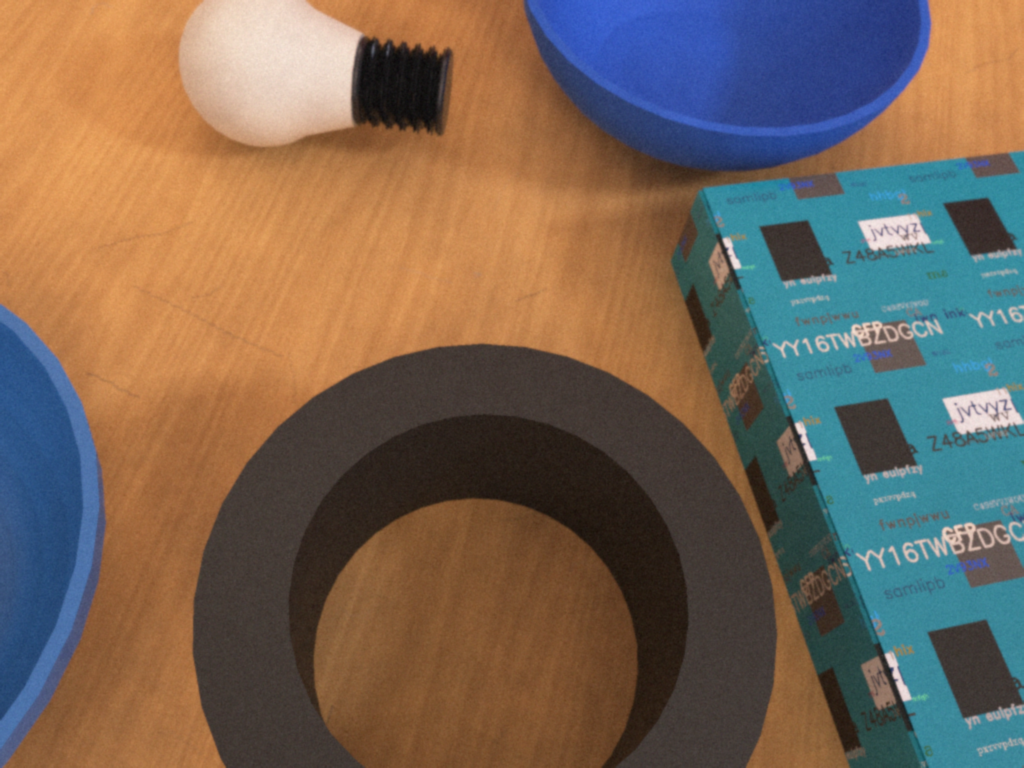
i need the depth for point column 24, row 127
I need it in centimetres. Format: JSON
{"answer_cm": 28.3}
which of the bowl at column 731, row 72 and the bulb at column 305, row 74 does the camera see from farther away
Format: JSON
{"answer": "bowl"}
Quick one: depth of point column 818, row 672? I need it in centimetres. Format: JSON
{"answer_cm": 22.4}
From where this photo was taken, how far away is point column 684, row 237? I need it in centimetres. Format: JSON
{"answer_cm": 26.7}
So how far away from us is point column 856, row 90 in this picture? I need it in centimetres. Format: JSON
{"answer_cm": 29.3}
